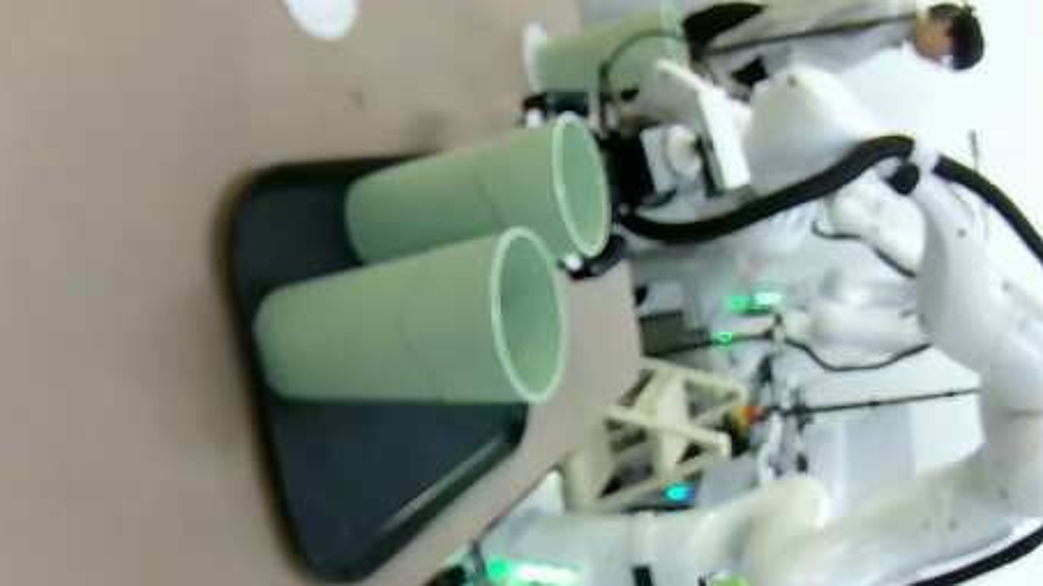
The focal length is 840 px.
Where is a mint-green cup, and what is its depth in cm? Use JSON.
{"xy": [458, 324], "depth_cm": 39.1}
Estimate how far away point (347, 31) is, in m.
0.592
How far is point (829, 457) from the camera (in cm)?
242.8
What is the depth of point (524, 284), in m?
0.456
